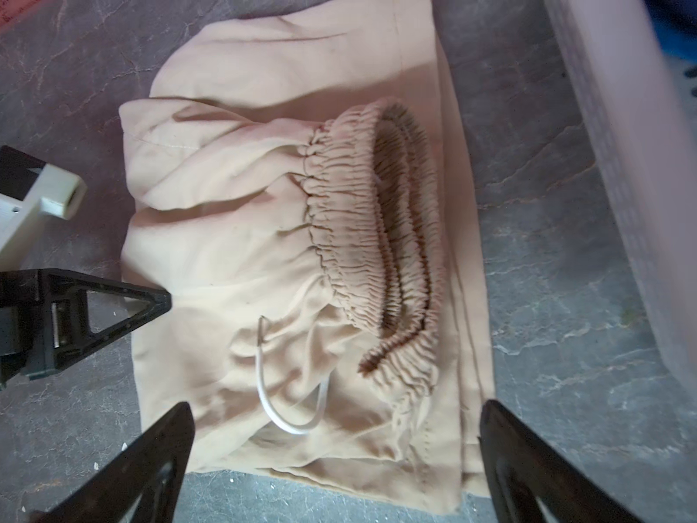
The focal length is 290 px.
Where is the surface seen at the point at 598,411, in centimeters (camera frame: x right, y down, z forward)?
(13.5, 7.6, 17.0)

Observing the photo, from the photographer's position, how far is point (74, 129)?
304 mm

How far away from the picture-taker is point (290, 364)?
0.187 meters

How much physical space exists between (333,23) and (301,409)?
0.247 metres

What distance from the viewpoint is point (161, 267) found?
0.211 meters

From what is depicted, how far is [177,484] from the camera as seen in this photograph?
0.086 metres

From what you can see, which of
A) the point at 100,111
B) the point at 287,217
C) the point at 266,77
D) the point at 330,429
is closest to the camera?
the point at 287,217

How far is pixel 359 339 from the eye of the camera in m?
0.181

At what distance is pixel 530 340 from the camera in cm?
17.9

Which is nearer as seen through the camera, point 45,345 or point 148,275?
point 45,345

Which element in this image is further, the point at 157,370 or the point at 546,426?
the point at 157,370

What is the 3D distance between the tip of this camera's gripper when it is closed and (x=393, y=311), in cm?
7.6

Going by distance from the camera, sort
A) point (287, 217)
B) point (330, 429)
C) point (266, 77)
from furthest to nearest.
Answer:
1. point (266, 77)
2. point (330, 429)
3. point (287, 217)

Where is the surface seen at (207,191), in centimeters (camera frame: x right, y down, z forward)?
(-9.6, -4.4, 19.4)

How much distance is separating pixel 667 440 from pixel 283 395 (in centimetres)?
20.5

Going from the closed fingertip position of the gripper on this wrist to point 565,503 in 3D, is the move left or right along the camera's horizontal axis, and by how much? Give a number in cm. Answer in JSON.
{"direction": "right", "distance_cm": 5.1}

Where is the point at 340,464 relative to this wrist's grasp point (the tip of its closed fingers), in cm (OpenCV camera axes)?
(0.1, 8.0, 10.5)

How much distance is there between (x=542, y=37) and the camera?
0.177 meters

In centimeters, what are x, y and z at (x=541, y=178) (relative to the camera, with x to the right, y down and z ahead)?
(11.2, -4.5, 17.8)

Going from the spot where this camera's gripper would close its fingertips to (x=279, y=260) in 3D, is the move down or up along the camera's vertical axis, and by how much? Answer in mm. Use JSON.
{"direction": "up", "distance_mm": 49}

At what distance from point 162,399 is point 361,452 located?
15.9 centimetres

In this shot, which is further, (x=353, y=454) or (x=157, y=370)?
(x=157, y=370)

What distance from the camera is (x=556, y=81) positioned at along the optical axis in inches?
6.91

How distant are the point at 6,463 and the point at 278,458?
398 mm

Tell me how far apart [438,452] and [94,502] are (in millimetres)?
176

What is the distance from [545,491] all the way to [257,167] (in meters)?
0.178

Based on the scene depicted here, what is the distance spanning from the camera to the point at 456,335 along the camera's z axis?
0.183 metres
